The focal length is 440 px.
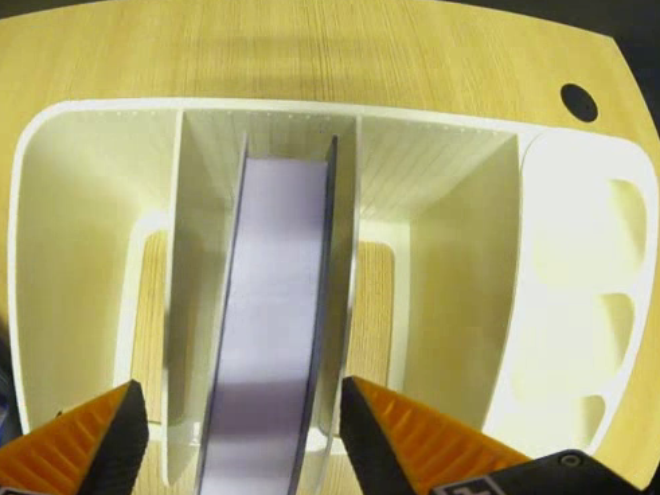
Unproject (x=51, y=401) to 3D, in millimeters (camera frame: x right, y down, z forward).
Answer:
(-163, 113, 209)

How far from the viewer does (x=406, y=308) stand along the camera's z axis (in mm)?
350

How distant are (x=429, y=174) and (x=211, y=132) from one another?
13.2 cm

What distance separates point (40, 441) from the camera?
0.09 metres

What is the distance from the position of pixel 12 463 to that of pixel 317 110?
0.18m

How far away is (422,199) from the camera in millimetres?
298

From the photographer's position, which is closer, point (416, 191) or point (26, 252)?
point (26, 252)

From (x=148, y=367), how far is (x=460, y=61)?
1.474 feet

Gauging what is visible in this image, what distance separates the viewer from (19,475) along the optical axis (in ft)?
0.24

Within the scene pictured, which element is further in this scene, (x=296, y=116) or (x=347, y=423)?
(x=296, y=116)

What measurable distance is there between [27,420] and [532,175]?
310 millimetres

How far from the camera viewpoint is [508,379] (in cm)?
20.7

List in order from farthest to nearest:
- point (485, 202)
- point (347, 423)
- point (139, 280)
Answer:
1. point (139, 280)
2. point (485, 202)
3. point (347, 423)

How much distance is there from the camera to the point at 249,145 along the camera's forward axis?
202mm

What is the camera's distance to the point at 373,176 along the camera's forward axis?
25.5cm

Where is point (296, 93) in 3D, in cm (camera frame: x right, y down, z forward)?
(-2.6, -16.1, 37.6)

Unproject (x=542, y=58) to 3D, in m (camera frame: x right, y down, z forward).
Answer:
(0.270, -0.241, 0.426)

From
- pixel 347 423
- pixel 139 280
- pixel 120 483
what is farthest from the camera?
pixel 139 280

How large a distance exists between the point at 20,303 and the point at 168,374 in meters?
0.09

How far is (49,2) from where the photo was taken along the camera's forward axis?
1.093ft

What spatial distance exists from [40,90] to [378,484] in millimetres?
472

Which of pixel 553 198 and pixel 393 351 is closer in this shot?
pixel 553 198

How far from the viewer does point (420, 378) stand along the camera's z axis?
0.32 meters
